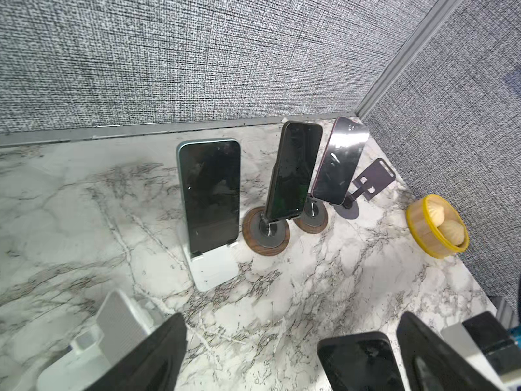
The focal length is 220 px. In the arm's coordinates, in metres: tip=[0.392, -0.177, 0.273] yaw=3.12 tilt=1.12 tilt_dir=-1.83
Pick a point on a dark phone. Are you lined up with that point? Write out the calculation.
Dark phone: pixel (209, 159)
Where the gripper would land if lowered vertically: (202, 351)
Gap right in the picture ≈ -0.050 m (measured in the arm's xy plane; from this camera angle, the point appears right of the landing spot)
Gap up in the picture ≈ 0.164 m
Picture right, in the arm's axes = (cos(yaw), sin(yaw)) = (cos(3.12), sin(3.12)) = (-1.000, 0.022)
Picture up, in the arm's axes = (-sin(yaw), cos(yaw)) = (-0.022, -1.000)
Move = gap right * picture right + gap up * picture up = -0.050 * (-1.000, 0.022) + 0.164 * (-0.022, -1.000) = (0.046, -0.165) m
Target = tip + move = (0.392, -0.177) + (0.046, -0.165) = (0.438, -0.342) m
Length of the move = sqrt(0.046^2 + (-0.165)^2) = 0.171 m
Lined up (within 0.02 m)? 0.171 >= 0.02, so no
